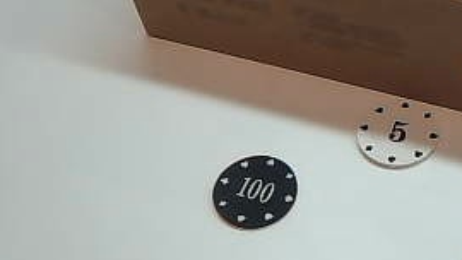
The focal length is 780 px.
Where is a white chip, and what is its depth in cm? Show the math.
Pixel: (399, 134)
Edge pixels: (357, 143), (434, 125)
Size in pixels = sqrt((434 - 357)^2 + (143 - 125)^2) = 79 px
Physical size: about 3.6 cm
Depth = focal length * physical size / size in pixels = 780 * 3.6 / 79 = 35.5 cm
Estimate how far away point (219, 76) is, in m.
0.393
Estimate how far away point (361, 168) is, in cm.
35.0
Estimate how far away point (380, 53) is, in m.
0.354
